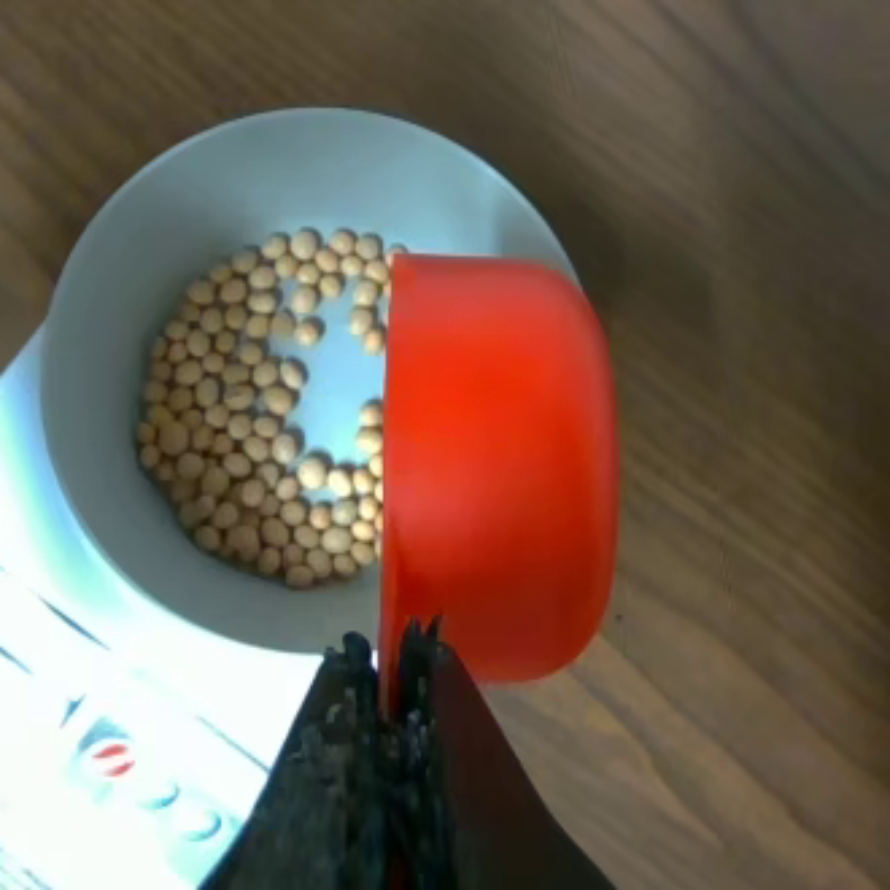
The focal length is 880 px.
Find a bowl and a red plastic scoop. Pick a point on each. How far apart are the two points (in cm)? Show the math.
Bowl: pixel (292, 168), depth ≈ 20.9 cm
Red plastic scoop: pixel (500, 419), depth ≈ 10.7 cm
Offset across the image ≈ 6.7 cm
Depth offset = 20.9 - 10.7 = 10.2 cm
Distance = sqrt(offset across the image^2 + depth offset^2) = sqrt(6.7^2 + 10.2^2) = 12.2 cm
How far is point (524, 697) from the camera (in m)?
0.266
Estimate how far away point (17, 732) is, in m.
0.238
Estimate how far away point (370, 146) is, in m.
0.200
